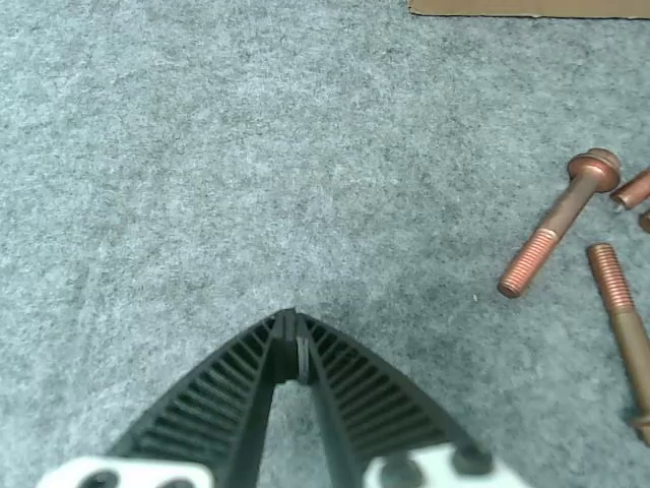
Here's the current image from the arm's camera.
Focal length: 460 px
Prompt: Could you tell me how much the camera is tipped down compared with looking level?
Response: 67 degrees

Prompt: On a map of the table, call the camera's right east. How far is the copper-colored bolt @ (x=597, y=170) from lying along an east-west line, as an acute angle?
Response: 45 degrees

